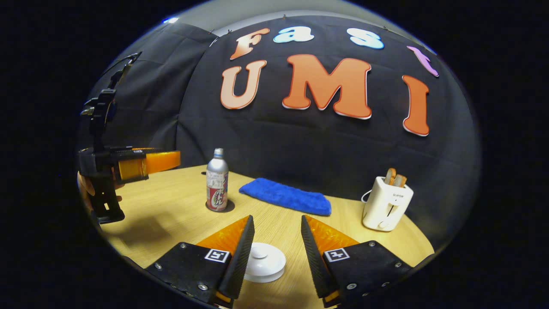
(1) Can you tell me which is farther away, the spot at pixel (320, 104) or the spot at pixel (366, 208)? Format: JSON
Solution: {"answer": "spot at pixel (320, 104)"}
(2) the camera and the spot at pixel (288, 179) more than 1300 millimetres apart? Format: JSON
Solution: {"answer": false}
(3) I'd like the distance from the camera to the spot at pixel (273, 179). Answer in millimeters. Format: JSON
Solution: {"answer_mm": 655}
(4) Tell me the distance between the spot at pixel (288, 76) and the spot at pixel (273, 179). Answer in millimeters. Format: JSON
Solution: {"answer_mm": 566}
